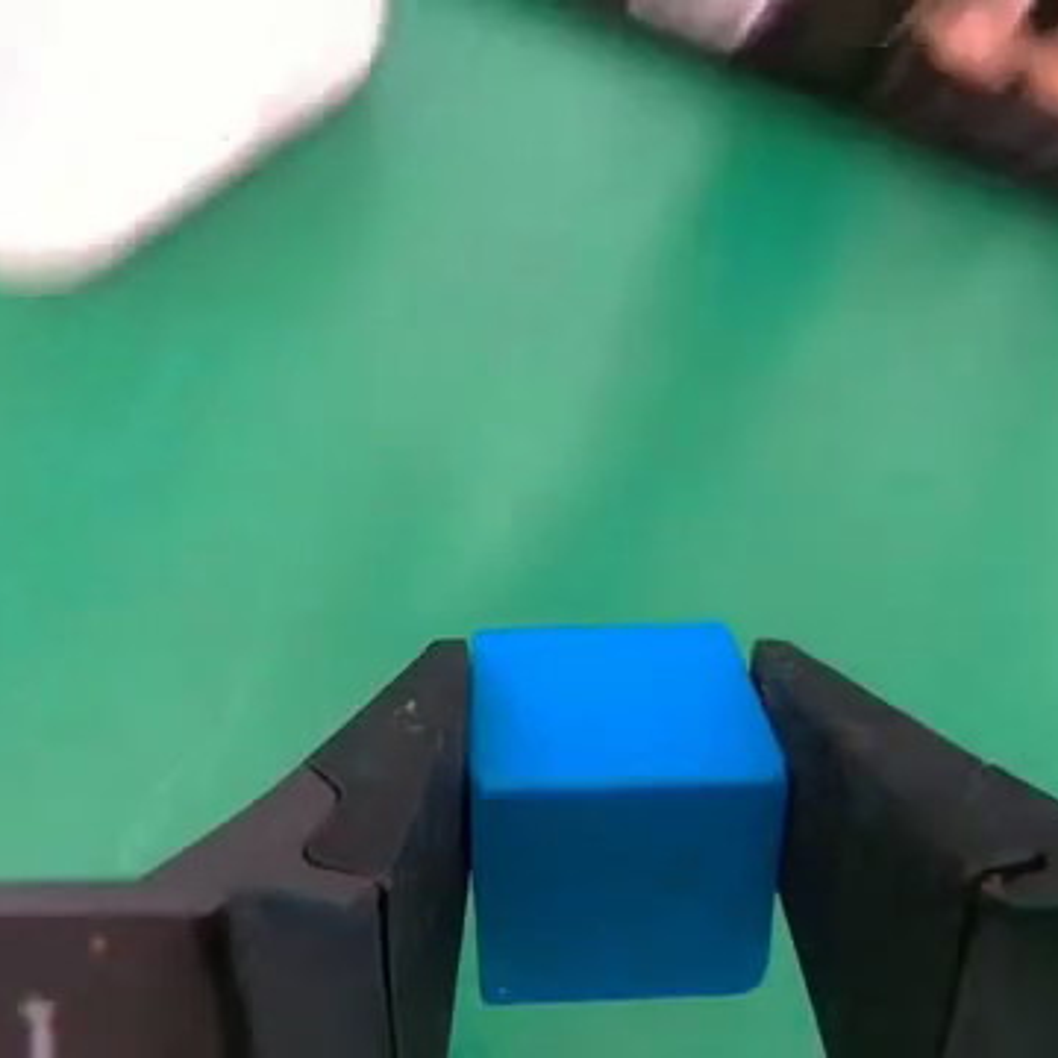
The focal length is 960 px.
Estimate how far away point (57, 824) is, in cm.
17.9
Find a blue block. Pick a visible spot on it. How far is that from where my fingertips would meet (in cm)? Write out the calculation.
Where the fingertips would meet: pixel (607, 705), depth ≈ 11.0 cm
Blue block: pixel (621, 800), depth ≈ 8.6 cm
Ahead = object depth - fingertip depth = 8.6 - 11.0 = -2.4 cm
Right of the fingertips ≈ -0.1 cm
Down from the fingertips ≈ 0.4 cm
Total distance = √(ahead² + right² + down²) = √((-2.4)² + (-0.1)² + 0.4²) = 2.4 cm
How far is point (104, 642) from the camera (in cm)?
20.1
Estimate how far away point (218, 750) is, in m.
0.192
